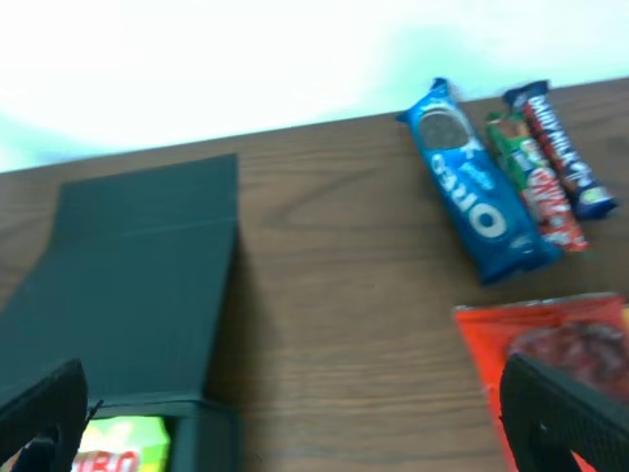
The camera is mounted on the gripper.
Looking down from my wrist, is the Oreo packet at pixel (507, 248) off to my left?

no

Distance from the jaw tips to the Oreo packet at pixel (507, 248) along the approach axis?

approximately 8.0 inches

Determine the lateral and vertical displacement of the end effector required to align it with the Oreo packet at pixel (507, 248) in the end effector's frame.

right 6.2 inches, then down 2.5 inches

